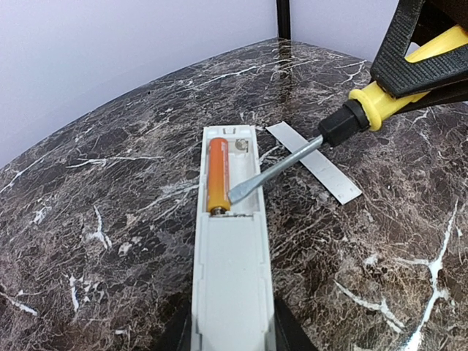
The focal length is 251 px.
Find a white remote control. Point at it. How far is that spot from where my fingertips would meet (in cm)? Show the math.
Where the fingertips would meet: at (234, 309), depth ≈ 9.2 cm
White remote control: at (230, 271), depth ≈ 8.7 cm
Forward = object depth - fingertip depth = 8.7 - 9.2 = -0.5 cm
Right of the fingertips ≈ -0.1 cm
Down from the fingertips ≈ -2.0 cm
Distance = √(forward² + right² + down²) = √((-0.5)² + (-0.1)² + (-2.0)²) = 2.1 cm
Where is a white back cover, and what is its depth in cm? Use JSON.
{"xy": [315, 161], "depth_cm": 27.0}
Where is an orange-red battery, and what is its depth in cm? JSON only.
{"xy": [218, 175], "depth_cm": 11.6}
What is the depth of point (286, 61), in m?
0.504
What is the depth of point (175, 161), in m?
0.304
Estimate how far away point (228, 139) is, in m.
0.134
